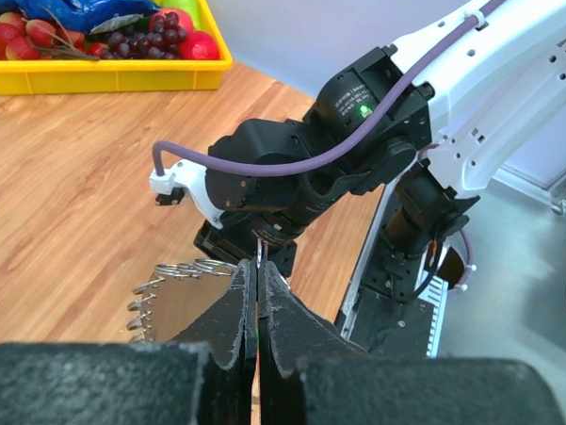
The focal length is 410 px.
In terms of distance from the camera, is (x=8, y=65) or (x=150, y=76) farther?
(x=150, y=76)

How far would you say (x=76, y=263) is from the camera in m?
0.459

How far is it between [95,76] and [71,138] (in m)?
0.108

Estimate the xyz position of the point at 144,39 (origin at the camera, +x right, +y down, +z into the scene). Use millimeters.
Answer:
(-217, -271, 628)

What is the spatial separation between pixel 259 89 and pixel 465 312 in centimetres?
50.2

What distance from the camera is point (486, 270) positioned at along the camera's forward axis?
2.038ft

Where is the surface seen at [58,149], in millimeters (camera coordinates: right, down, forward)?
(-312, -88, 549)

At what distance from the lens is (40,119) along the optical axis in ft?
1.878

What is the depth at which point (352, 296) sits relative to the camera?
1.753ft

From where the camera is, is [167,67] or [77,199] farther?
[167,67]

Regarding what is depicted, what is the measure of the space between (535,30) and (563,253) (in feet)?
1.724

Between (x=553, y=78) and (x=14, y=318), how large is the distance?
0.579 meters

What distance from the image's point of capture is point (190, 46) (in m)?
0.665

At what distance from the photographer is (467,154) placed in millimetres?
460

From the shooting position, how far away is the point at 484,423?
31 millimetres

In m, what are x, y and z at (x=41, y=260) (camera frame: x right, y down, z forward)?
(-0.277, 0.055, 0.450)

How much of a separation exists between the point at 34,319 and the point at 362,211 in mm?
456

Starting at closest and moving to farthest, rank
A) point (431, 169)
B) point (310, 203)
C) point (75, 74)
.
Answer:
1. point (310, 203)
2. point (431, 169)
3. point (75, 74)

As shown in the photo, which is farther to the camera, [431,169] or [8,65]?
[8,65]

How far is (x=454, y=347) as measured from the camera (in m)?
0.525

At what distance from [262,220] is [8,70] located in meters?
0.447

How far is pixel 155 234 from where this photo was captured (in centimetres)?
51.1

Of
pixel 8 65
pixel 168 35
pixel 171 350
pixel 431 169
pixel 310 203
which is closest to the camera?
pixel 171 350
